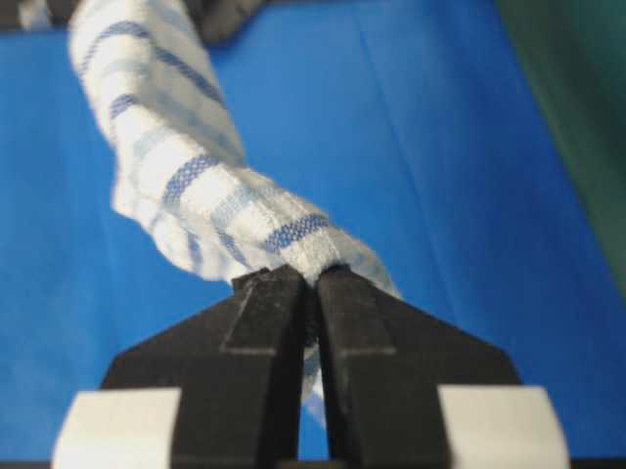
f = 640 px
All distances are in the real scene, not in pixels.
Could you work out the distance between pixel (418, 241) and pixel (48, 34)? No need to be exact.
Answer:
13 in
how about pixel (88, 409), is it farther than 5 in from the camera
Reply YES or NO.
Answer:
NO
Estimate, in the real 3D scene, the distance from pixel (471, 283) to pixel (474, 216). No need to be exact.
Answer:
2 in
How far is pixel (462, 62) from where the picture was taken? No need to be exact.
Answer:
20 in
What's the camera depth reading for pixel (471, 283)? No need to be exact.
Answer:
17 in
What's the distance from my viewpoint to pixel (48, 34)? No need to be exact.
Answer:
19 in
